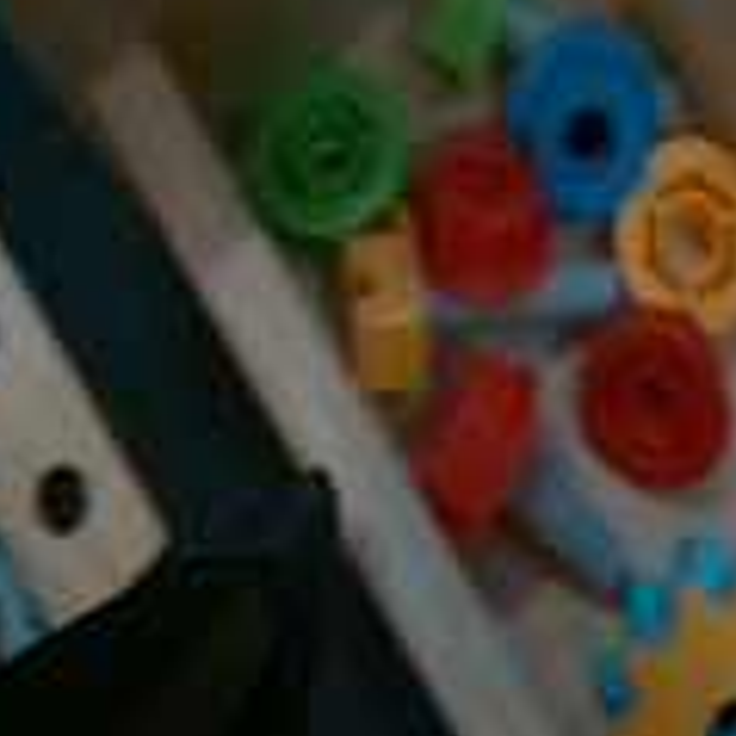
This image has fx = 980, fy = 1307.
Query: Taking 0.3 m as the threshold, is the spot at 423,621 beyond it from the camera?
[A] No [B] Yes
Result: A
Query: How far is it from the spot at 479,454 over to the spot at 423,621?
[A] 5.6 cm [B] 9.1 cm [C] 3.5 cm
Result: C
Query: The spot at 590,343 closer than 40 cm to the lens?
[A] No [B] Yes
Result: B
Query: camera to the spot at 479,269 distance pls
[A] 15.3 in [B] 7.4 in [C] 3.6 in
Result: B
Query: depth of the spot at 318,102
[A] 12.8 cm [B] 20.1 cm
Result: B
